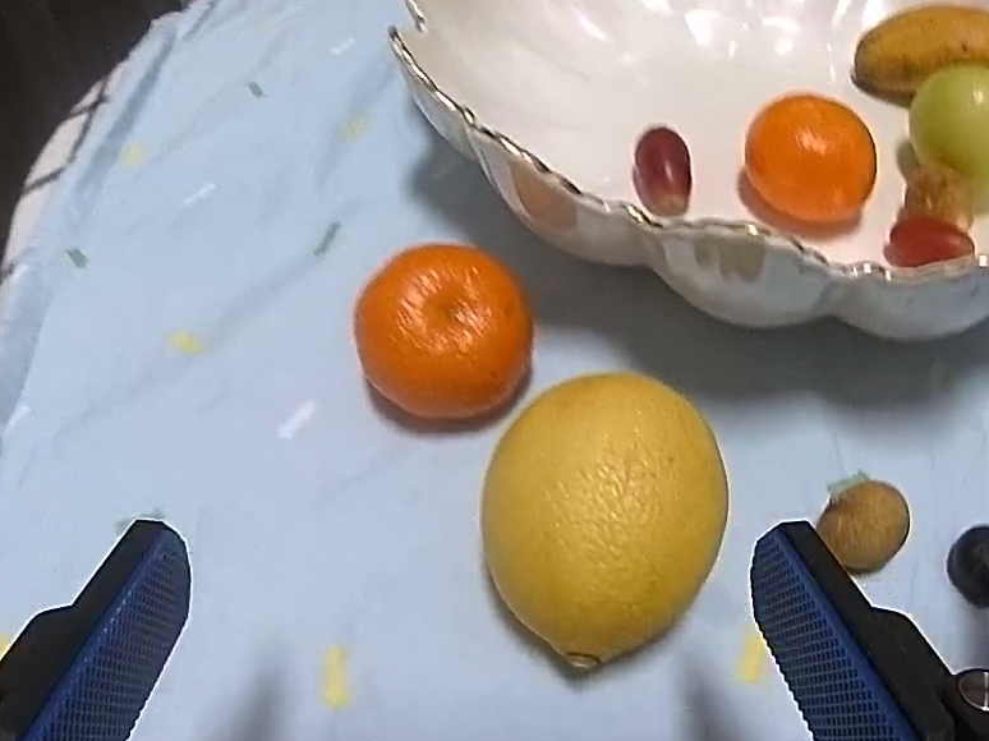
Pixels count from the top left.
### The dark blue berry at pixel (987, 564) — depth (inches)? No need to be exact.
Maybe 6 in.

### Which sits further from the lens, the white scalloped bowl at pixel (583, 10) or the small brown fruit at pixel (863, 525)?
The white scalloped bowl is further.

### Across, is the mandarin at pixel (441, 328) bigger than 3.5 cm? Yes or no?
yes

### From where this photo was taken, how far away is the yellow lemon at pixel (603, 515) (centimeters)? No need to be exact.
The camera is 15 cm from the yellow lemon at pixel (603, 515).

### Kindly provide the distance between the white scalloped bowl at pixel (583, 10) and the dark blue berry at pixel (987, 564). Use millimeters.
Roughly 272 mm.

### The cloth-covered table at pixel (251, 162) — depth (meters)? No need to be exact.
Its depth is about 0.30 m.

